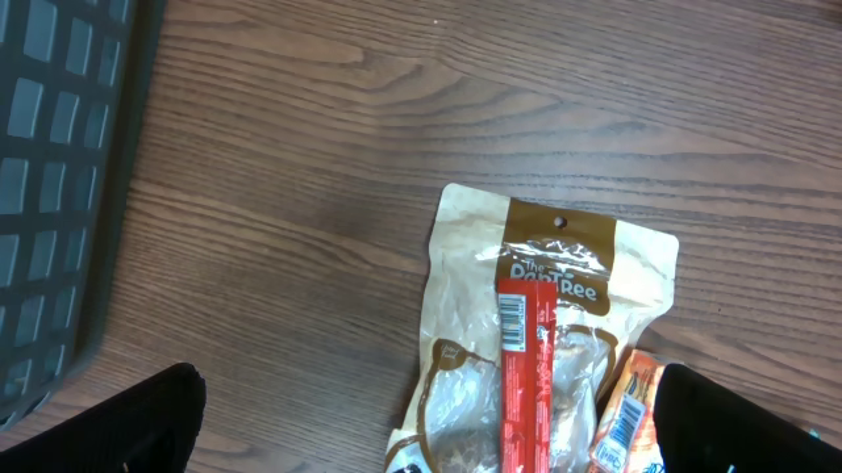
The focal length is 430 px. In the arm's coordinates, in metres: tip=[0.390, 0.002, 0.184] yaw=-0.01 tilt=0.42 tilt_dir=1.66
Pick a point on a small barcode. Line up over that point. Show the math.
Small barcode: pixel (513, 302)
Where the gripper would land: (433, 279)
Error right in the picture: about 0.047 m
Error up in the picture: about -0.011 m
Picture right, in the arm's axes = (cos(yaw), sin(yaw)) = (cos(-0.01), sin(-0.01)) = (1.000, -0.010)
Picture up, in the arm's axes = (-sin(yaw), cos(yaw)) = (0.010, 1.000)
Move = error right * picture right + error up * picture up = 0.047 * (1.000, -0.010) + (-0.011) * (0.010, 1.000) = (0.047, -0.011) m
Target = tip + move = (0.390, 0.002) + (0.047, -0.011) = (0.437, -0.009) m
Length of the move = sqrt(0.047^2 + (-0.011)^2) = 0.048 m
Lined up already (within 0.02 m)? 0.048 >= 0.02, so no
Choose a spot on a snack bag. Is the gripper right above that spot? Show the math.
Snack bag: pixel (501, 238)
Where the gripper would land: (433, 279)
Error right in the picture: about 0.042 m
Error up in the picture: about 0.026 m
Picture right, in the arm's axes = (cos(yaw), sin(yaw)) = (cos(-0.01), sin(-0.01)) = (1.000, -0.010)
Picture up, in the arm's axes = (-sin(yaw), cos(yaw)) = (0.010, 1.000)
Move = error right * picture right + error up * picture up = 0.042 * (1.000, -0.010) + 0.026 * (0.010, 1.000) = (0.042, 0.026) m
Target = tip + move = (0.390, 0.002) + (0.042, 0.026) = (0.432, 0.028) m
Length of the move = sqrt(0.042^2 + 0.026^2) = 0.049 m
Lined up (within 0.02 m)? 0.049 >= 0.02, so no
